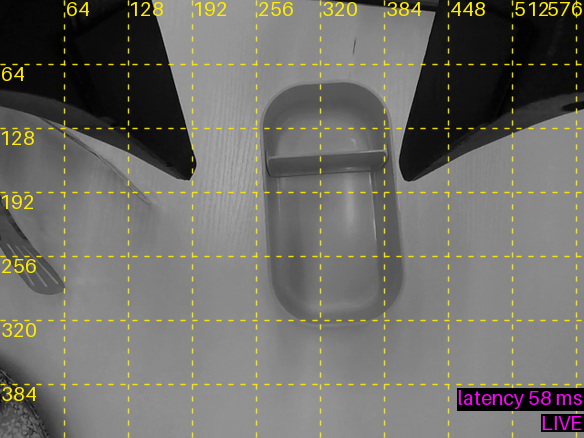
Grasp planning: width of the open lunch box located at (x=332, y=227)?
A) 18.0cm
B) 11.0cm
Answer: B) 11.0cm
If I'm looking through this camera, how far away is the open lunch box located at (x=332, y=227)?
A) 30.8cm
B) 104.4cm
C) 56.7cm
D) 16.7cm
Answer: A) 30.8cm
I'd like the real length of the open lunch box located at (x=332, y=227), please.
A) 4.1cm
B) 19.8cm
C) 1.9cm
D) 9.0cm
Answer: B) 19.8cm
